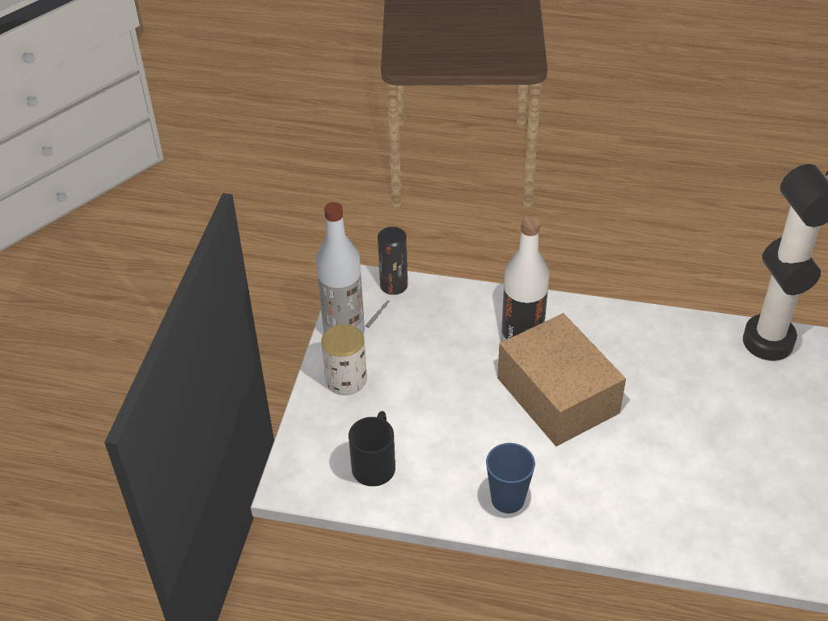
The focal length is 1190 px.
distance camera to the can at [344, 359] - 2.02 meters
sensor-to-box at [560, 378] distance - 1.99 meters
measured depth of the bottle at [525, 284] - 2.01 meters
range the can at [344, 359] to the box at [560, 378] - 0.36 meters
